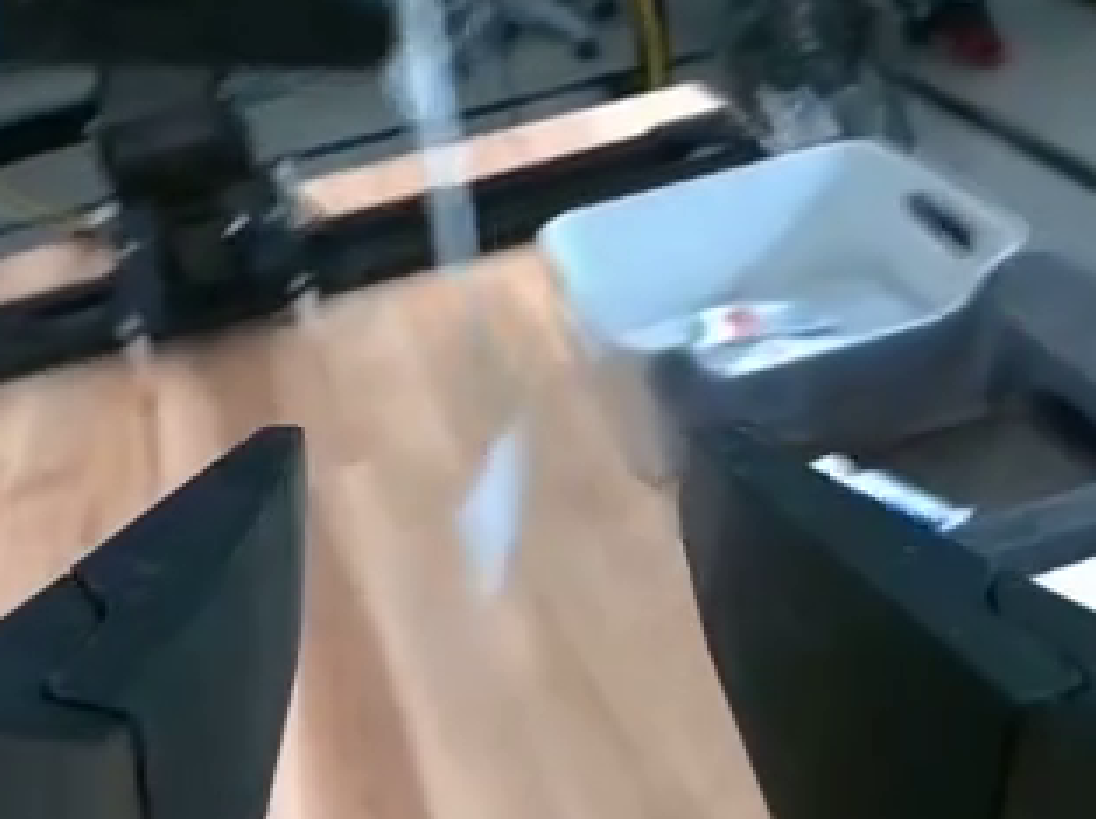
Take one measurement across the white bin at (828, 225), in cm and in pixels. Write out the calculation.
Real size ≈ 20.7 cm
Edges: (590, 353), (999, 208)
Size in pixels = sqrt((999 - 590)^2 + (353 - 208)^2) = 434 px
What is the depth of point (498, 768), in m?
0.410
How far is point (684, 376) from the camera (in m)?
0.476
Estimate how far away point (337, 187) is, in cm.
86.5
